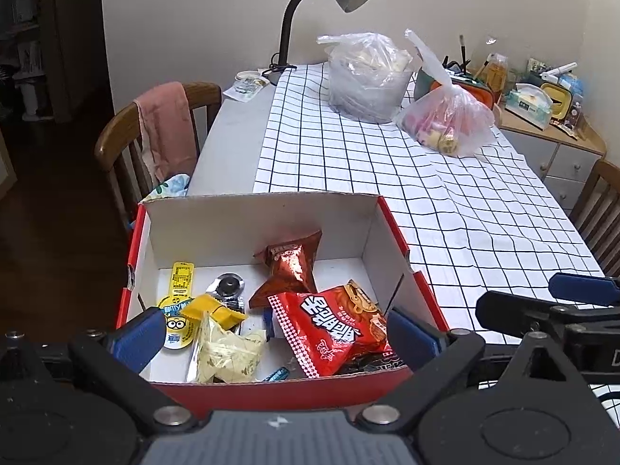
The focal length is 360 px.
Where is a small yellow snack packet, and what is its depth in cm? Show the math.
Location: (229, 315)
Edges: (189, 302), (237, 323)
Apparent size = √((237 - 189)² + (323 - 302)²) = 52 px
Physical size ≈ 5.5 cm
Depth = focal length · physical size / apparent size = 360 · 5.5 / 52 = 38.1 cm
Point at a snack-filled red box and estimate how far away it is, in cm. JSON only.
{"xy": [218, 233], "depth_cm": 42.2}
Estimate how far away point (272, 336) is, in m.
0.38
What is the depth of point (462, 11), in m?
0.94
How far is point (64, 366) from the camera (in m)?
0.08
